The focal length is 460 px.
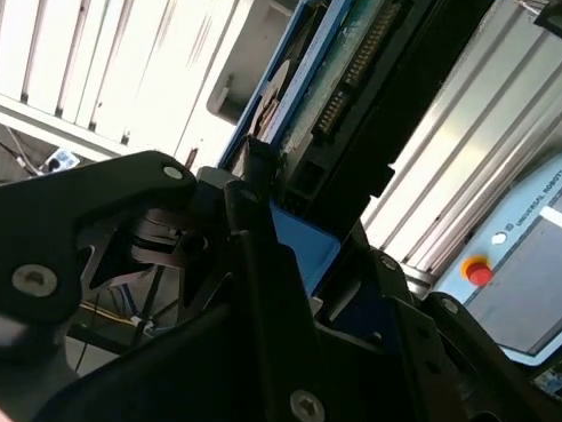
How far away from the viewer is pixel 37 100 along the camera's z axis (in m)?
0.51

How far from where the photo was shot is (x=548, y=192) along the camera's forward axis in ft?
1.74

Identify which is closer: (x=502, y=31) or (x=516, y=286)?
(x=502, y=31)

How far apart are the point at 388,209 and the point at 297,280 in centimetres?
51.6

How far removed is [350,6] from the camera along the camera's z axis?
151mm

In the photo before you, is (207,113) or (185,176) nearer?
(185,176)

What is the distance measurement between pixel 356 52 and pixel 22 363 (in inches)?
4.13

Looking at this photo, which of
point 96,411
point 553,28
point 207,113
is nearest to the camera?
point 96,411

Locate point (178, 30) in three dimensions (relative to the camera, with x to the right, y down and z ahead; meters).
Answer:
(-0.107, -0.189, 0.472)

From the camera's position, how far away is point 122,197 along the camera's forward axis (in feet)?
0.30

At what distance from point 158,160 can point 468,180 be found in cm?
52.6

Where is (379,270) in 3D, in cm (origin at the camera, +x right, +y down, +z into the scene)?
(2.6, 1.6, 12.2)

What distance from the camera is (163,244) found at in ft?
0.36

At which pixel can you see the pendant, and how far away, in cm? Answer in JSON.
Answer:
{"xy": [553, 257], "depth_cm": 58.7}

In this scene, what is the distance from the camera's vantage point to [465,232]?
0.61 m

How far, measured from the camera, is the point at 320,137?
4.98 inches

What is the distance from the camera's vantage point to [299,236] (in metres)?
0.13

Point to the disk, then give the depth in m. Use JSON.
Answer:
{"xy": [359, 70], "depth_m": 0.122}

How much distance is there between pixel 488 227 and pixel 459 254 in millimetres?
51
